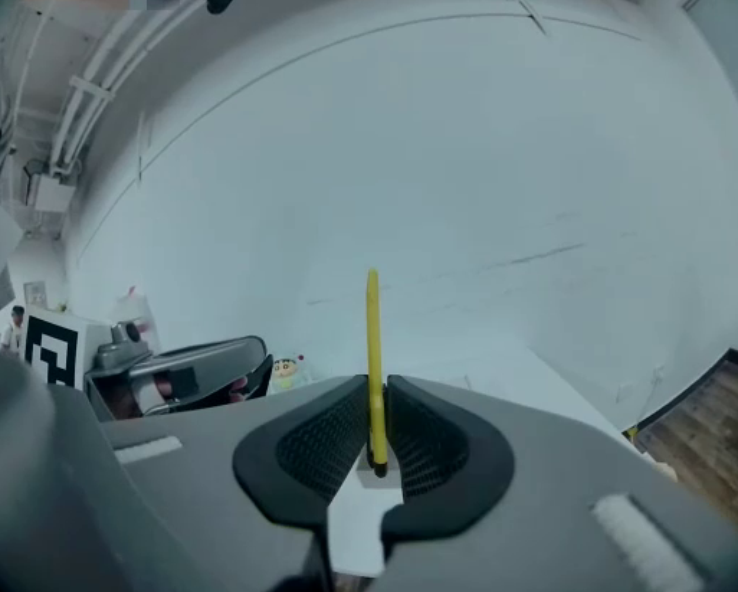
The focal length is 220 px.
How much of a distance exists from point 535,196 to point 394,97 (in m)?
0.614

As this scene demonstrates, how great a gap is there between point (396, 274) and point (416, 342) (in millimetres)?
241

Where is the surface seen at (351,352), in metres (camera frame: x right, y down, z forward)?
(-0.064, 0.207, 0.792)

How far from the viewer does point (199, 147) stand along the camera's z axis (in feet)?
2.694

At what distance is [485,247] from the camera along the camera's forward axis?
62.2 centimetres

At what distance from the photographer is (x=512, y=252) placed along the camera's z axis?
603mm

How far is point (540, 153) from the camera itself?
1.694 feet

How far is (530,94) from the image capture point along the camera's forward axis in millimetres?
471

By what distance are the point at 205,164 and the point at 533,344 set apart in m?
1.631

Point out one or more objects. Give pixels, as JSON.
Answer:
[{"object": "thin yellow strip", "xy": [373, 339]}]

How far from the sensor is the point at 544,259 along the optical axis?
58.0cm

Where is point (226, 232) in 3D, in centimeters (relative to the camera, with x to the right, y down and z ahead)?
(-63.9, -26.8, 84.3)

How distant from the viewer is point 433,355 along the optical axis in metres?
0.722

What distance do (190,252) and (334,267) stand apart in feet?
2.699

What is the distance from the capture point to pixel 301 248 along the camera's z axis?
2.524ft

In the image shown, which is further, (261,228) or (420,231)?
(261,228)

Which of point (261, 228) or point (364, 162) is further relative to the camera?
point (261, 228)

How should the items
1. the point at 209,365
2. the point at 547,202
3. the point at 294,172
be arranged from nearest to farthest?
the point at 209,365, the point at 547,202, the point at 294,172
